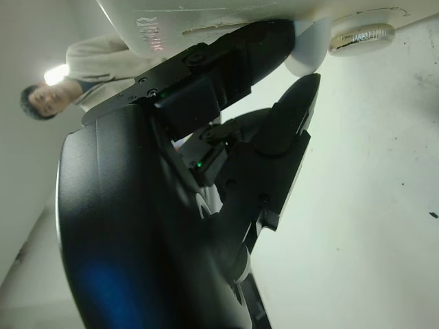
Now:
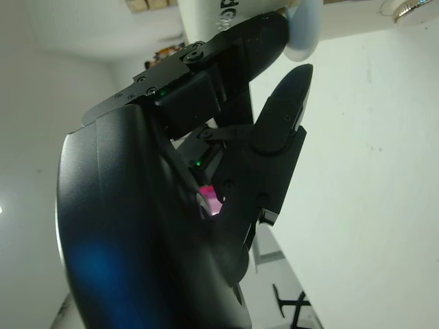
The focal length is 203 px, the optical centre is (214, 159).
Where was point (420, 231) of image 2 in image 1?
[307, 252]
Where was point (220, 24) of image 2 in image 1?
moved
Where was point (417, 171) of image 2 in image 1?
[306, 206]
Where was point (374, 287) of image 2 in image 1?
[278, 282]
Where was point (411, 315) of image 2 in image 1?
[302, 312]
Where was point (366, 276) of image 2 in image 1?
[273, 272]
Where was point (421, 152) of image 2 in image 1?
[309, 193]
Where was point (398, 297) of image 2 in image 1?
[293, 295]
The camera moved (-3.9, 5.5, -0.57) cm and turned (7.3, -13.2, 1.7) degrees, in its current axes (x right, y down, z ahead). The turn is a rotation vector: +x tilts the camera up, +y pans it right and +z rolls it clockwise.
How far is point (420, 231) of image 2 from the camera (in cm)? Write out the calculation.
In image 1: (307, 252)
Lens distortion: too large to triangulate
Estimated depth: about 17.9 cm
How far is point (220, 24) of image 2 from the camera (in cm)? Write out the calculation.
In image 1: it moved, so can't triangulate
Estimated depth: about 8.4 cm
